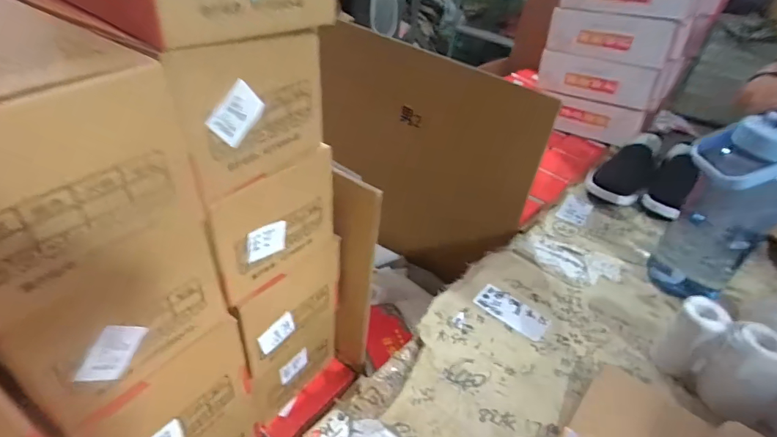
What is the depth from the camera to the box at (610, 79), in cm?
126.1
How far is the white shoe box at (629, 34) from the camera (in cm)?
121.1
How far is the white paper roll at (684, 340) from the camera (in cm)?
54.0
